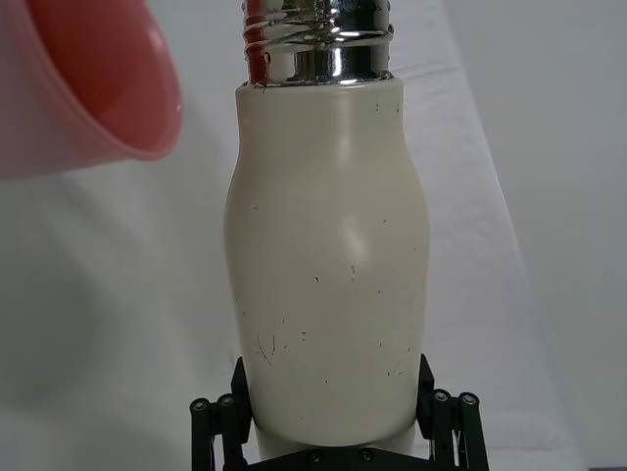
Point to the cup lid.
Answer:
(83, 83)

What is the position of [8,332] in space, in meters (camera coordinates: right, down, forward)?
(-0.122, 0.036, 0.151)

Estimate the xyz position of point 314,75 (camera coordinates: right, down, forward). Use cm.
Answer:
(0.0, -4.3, 9.9)

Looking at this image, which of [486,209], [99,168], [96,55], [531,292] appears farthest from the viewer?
[486,209]

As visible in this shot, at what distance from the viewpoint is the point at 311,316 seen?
0.116 meters

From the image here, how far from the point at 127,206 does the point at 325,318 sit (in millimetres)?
174

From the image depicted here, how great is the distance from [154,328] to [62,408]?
0.242 ft

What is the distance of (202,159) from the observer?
0.345 metres

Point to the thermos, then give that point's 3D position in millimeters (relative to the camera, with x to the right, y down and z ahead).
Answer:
(327, 264), at (3, 6, 108)

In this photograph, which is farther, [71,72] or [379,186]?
[71,72]

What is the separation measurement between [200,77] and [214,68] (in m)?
0.047

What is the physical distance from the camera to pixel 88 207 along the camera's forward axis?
204 mm

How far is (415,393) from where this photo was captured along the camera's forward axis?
0.483 feet

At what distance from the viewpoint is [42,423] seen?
157 mm

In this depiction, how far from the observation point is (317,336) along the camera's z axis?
4.66 inches

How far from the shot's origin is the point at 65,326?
0.577ft

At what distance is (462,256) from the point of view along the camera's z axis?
51.1 centimetres

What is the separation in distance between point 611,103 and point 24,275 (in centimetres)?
68.5

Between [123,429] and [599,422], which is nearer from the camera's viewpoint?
[123,429]
